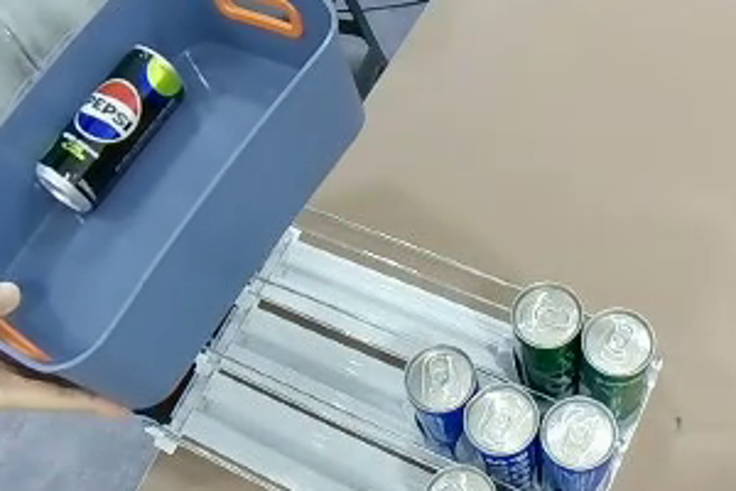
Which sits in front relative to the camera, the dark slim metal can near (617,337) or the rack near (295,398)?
the dark slim metal can

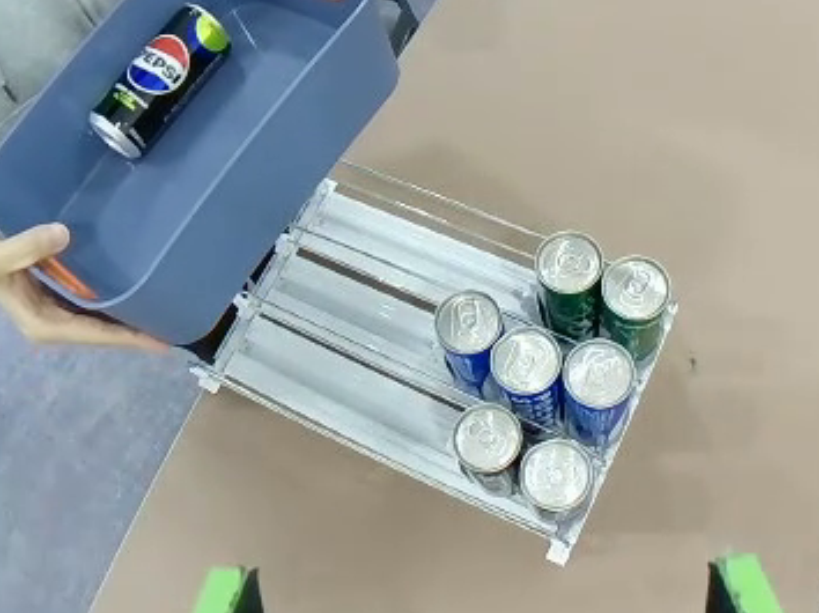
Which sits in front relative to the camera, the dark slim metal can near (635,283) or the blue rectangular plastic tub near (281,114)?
the blue rectangular plastic tub

